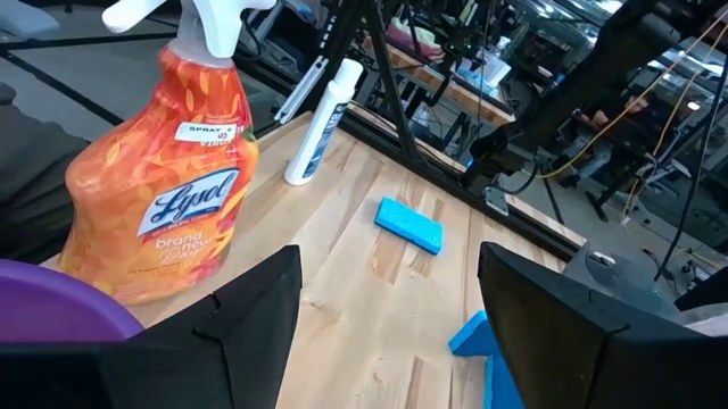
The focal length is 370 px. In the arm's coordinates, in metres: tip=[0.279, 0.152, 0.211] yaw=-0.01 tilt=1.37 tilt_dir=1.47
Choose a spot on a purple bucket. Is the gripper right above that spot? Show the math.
Purple bucket: at (57, 310)
Where the gripper would land: below the image
Error right in the image ≈ -0.108 m
Error up in the image ≈ 0.019 m
Image right, in the arm's axes = (cos(yaw), sin(yaw)) = (cos(-0.01), sin(-0.01)) = (1.000, -0.010)
Image up, in the arm's axes = (-sin(yaw), cos(yaw)) = (0.010, 1.000)
Move = error right × image right + error up × image up = -0.108 × (1.000, -0.010) + 0.019 × (0.010, 1.000) = (-0.108, 0.020) m
Goal = tip + move = (0.279, 0.152) + (-0.108, 0.020) = (0.171, 0.172) m
Distance to move = √((-0.108)² + 0.020²) = 0.110 m
Lined up (within 0.02 m)? 0.110 ≥ 0.02, so no
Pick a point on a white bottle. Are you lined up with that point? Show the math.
White bottle: at (339, 89)
Where the gripper would land: below the image
Error right in the image ≈ -0.013 m
Error up in the image ≈ 0.372 m
Image right, in the arm's axes = (cos(yaw), sin(yaw)) = (cos(-0.01), sin(-0.01)) = (1.000, -0.010)
Image up, in the arm's axes = (-sin(yaw), cos(yaw)) = (0.010, 1.000)
Move = error right × image right + error up × image up = -0.013 × (1.000, -0.010) + 0.372 × (0.010, 1.000) = (-0.009, 0.372) m
Goal = tip + move = (0.279, 0.152) + (-0.009, 0.372) = (0.270, 0.524) m
Distance to move = √((-0.009)² + 0.372²) = 0.372 m
Lined up (within 0.02 m)? 0.372 ≥ 0.02, so no
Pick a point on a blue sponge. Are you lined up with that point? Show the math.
Blue sponge: at (418, 228)
Where the gripper would land: below the image
Error right in the image ≈ 0.164 m
Error up in the image ≈ 0.352 m
Image right, in the arm's axes = (cos(yaw), sin(yaw)) = (cos(-0.01), sin(-0.01)) = (1.000, -0.010)
Image up, in the arm's axes = (-sin(yaw), cos(yaw)) = (0.010, 1.000)
Move = error right × image right + error up × image up = 0.164 × (1.000, -0.010) + 0.352 × (0.010, 1.000) = (0.168, 0.350) m
Goal = tip + move = (0.279, 0.152) + (0.168, 0.350) = (0.447, 0.502) m
Distance to move = √(0.168² + 0.350²) = 0.388 m
Lined up (within 0.02 m)? 0.388 ≥ 0.02, so no
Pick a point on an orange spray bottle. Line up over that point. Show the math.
Orange spray bottle: at (157, 180)
Where the gripper would land: below the image
Error right in the image ≈ -0.112 m
Error up in the image ≈ 0.118 m
Image right, in the arm's axes = (cos(yaw), sin(yaw)) = (cos(-0.01), sin(-0.01)) = (1.000, -0.010)
Image up, in the arm's axes = (-sin(yaw), cos(yaw)) = (0.010, 1.000)
Move = error right × image right + error up × image up = -0.112 × (1.000, -0.010) + 0.118 × (0.010, 1.000) = (-0.111, 0.119) m
Goal = tip + move = (0.279, 0.152) + (-0.111, 0.119) = (0.168, 0.271) m
Distance to move = √((-0.111)² + 0.119²) = 0.163 m
Already lined up (within 0.02 m)? 0.163 ≥ 0.02, so no
